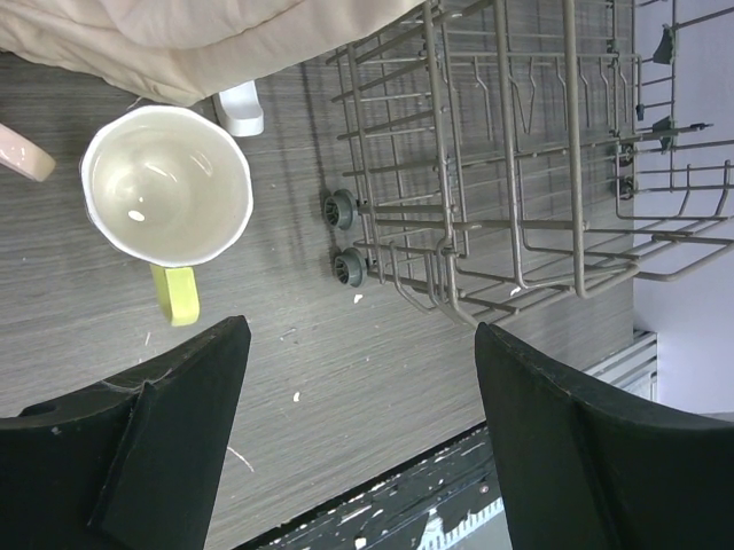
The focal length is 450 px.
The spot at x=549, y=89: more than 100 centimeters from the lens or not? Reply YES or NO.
NO
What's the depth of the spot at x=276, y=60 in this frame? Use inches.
6.5 inches
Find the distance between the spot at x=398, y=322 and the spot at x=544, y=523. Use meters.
0.367 meters
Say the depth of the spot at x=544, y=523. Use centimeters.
9.2 centimeters
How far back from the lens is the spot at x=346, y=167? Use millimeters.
409 millimeters
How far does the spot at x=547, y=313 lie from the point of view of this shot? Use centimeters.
59.8 centimeters
